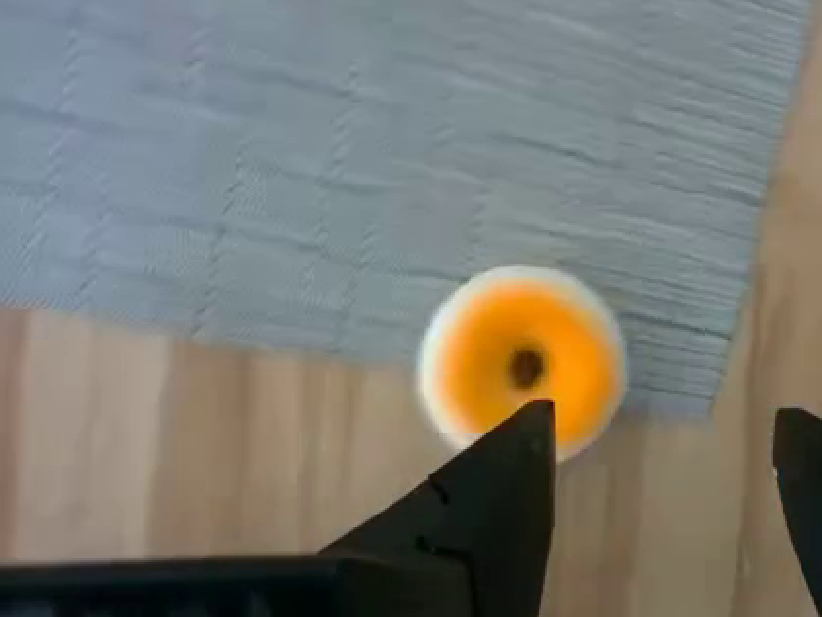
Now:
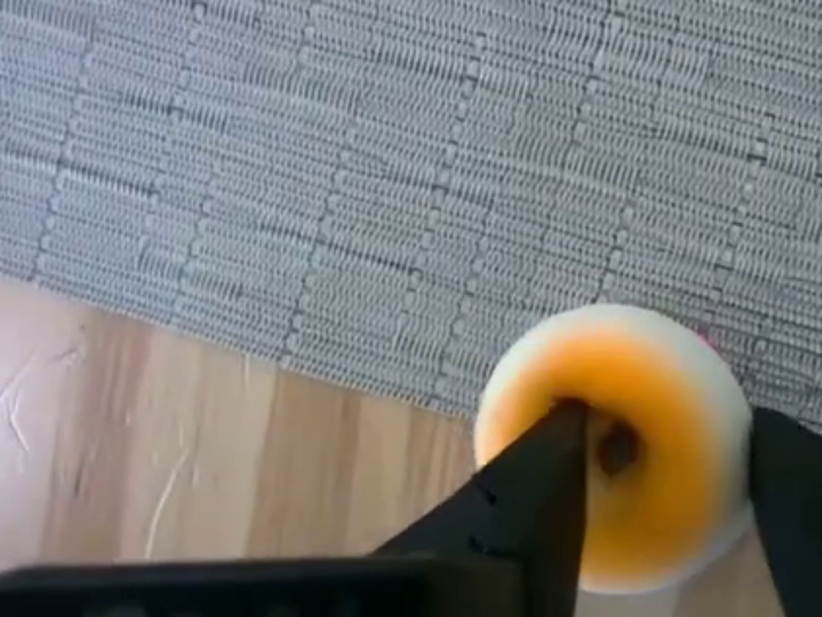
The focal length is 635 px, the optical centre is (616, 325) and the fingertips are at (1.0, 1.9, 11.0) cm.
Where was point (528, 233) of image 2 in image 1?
[408, 215]
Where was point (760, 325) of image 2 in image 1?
[587, 273]
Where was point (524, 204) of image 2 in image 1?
[403, 192]
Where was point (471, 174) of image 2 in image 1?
[357, 170]
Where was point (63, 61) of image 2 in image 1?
out of view
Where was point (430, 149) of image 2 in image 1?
[319, 151]
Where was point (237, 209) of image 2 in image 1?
[136, 206]
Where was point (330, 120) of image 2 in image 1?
[226, 126]
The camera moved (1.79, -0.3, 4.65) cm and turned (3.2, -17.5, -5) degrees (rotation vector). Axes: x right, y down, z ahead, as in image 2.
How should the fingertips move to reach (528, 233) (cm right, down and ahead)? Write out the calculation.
In image 1: (408, 215)
Lens distortion: small
Without the rotation = (408, 215) rotated by (-3.2, 17.5, 5) degrees = (618, 247)
Disparity in x = 618 - 528 = 90 px
Pixels from centre = 618 - 616 = 2 px
Depth = (focal length * move right - pixels from centre * move ahead) / disparity = (635 * 1.79 - 2 * 4.65) / 90 = (1136.65 - 9.3) / 90 = 1127.35 / 90 = 12.5 cm
Right of the camera = (x - centre x) * depth / focal length = (528 - 616) * 12.5 / 635 = -1.7 cm
Down from the camera = (y - centre y) * depth / focal length = (233 - 325) * 12.5 / 635 = -1.8 cm
Offset = (right, down, depth) - fingertips = (-1.7, -1.8, 12.5) - (1.0, 1.9, 11.0) = (-2.7, -3.7, 1.5) cm
Is that point where the fingertips would close? no
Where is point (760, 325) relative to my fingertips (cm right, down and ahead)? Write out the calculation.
In image 1: (587, 273)
Lens distortion: small
Without the rotation = (587, 273) rotated by (-3.2, 17.5, 5) degrees = (788, 314)
Disparity in x = 788 - 760 = 28 px
Pixels from centre = 788 - 616 = 172 px
Depth = (focal length * move right - pixels from centre * move ahead) / disparity = (635 * 1.79 - 172 * 4.65) / 28 = (1136.65 - 799.8) / 28 = 336.85 / 28 = 12.0 cm
Right of the camera = (x - centre x) * depth / focal length = (760 - 616) * 12.0 / 635 = 2.7 cm
Down from the camera = (y - centre y) * depth / focal length = (325 - 325) * 12.0 / 635 = 0.0 cm
Offset = (right, down, depth) - fingertips = (2.7, 0.0, 12.0) - (1.0, 1.9, 11.0) = (1.7, -1.9, 1.0) cm
Is that point where the fingertips would close? no
